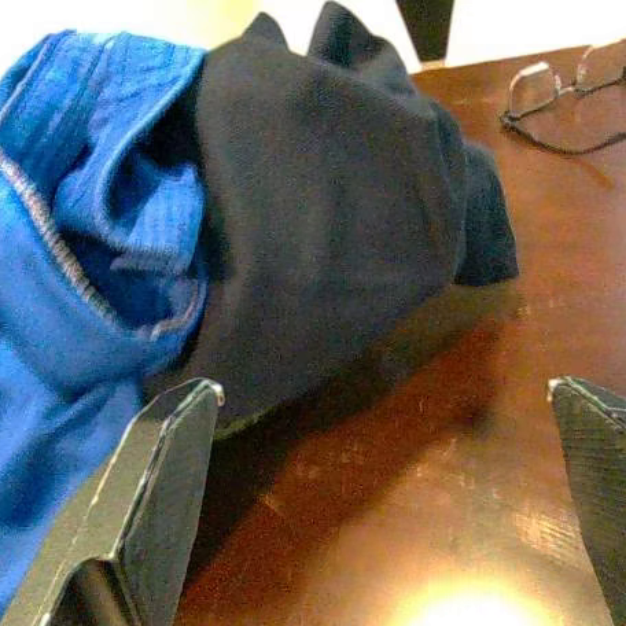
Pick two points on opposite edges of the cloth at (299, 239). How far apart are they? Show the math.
True size ≈ 12.8 cm
Edge pixels: (204, 68), (361, 350)
Size in the image = √((361 - 204)² + (350 - 68)²) = 323 px
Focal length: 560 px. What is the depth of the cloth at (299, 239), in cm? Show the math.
Distance from the camera = focal length × true size / size in the image = 560 × 12.8 / 323 = 22.2 cm
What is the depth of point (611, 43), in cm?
60.5
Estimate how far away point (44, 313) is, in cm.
17.7
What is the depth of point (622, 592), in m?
0.083
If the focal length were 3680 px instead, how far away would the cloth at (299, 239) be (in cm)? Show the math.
Distance from the camera = focal length × true size / size in the image = 3680 × 12.8 / 323 = 145.8 cm
